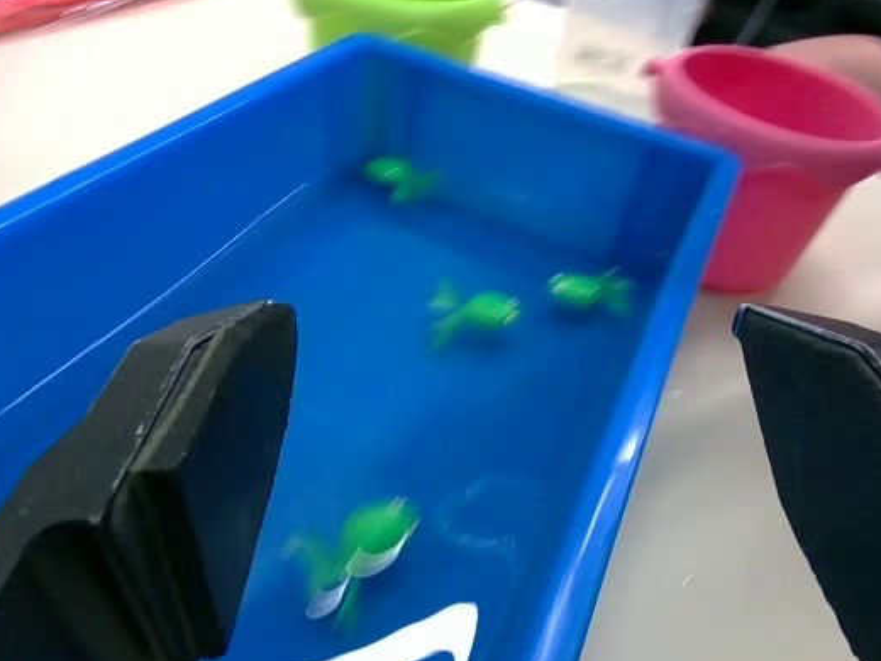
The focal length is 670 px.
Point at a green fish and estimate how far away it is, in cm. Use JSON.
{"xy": [576, 290], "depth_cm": 28.9}
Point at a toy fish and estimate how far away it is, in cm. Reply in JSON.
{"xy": [490, 311], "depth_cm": 27.5}
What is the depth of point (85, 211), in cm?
19.9
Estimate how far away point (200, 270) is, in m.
0.26
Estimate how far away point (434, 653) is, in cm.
17.4
